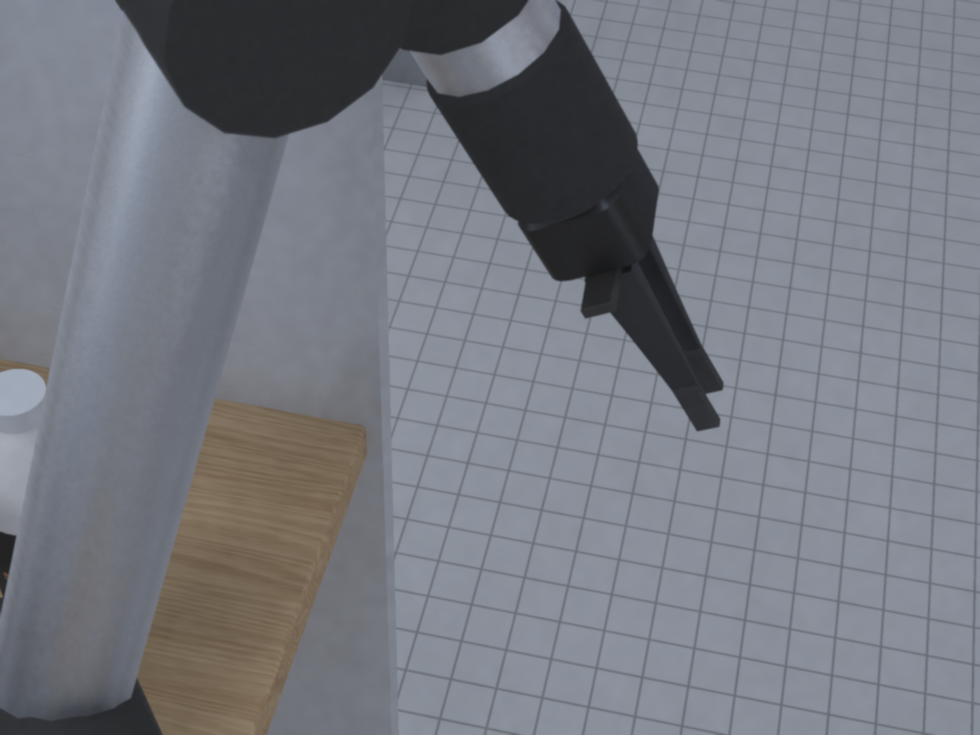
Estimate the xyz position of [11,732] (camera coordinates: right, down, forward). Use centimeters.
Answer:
(-19.8, 15.0, 68.2)

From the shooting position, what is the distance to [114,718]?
0.689 m

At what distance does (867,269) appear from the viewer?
2.263 meters

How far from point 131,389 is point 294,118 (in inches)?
4.96

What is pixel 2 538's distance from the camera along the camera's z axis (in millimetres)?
810

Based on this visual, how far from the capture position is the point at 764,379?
2.114m

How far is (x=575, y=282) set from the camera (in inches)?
87.72

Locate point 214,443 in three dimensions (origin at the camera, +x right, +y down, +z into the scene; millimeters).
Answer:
(-164, 45, 982)

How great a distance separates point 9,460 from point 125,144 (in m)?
0.305

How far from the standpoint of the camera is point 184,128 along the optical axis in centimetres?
51.4

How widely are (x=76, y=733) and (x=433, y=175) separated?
175.2 cm

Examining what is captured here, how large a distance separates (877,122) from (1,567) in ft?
6.262

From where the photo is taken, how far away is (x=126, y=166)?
0.529 metres

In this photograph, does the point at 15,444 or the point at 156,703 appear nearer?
the point at 15,444

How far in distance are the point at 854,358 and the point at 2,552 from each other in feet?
4.946

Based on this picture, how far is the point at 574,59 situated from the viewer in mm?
663

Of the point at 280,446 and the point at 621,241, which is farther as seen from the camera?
the point at 280,446

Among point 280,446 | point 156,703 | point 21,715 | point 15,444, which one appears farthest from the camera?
point 280,446

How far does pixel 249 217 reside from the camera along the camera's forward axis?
0.547 meters

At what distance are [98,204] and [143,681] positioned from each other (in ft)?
1.295

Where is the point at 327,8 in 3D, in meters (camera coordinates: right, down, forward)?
(-0.048, -0.106, 0.487)

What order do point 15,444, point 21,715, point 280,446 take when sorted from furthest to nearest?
1. point 280,446
2. point 15,444
3. point 21,715

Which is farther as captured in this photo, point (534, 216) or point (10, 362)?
point (10, 362)
